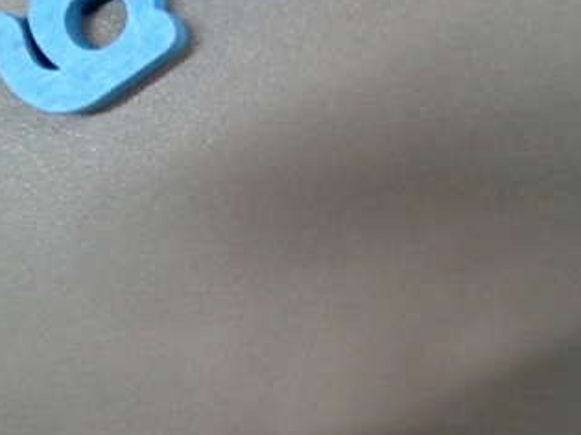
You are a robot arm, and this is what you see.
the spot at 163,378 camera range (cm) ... 15.1
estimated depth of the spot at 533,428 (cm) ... 14.8
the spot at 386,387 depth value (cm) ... 14.9
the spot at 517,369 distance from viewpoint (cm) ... 14.7
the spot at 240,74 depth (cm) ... 14.3
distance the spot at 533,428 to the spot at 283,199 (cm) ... 7.3
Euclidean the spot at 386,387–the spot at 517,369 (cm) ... 2.8
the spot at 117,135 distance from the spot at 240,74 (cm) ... 2.8
